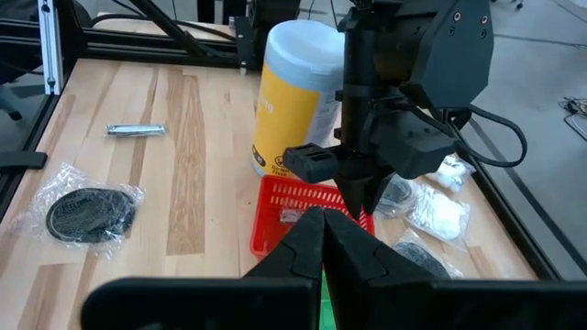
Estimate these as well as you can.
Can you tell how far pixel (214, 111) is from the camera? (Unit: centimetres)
54.1cm

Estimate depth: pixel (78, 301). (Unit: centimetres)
31.6cm

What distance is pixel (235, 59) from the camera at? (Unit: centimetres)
62.0cm

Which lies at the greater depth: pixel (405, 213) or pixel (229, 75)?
pixel (229, 75)

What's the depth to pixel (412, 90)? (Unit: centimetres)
21.0cm

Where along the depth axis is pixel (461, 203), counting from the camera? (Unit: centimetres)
49.6cm

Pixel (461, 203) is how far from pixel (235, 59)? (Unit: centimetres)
51.0cm

